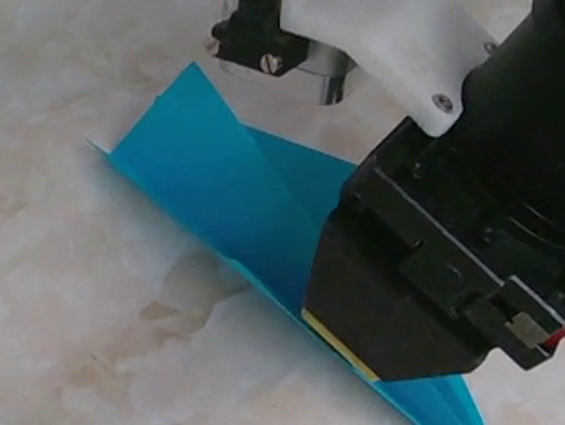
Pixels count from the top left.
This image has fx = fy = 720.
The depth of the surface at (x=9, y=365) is 10 inches.
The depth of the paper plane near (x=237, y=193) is 12 inches.
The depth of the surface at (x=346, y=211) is 8 inches.
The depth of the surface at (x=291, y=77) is 8 inches.
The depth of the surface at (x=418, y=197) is 7 inches.
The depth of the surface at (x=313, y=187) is 12 inches.
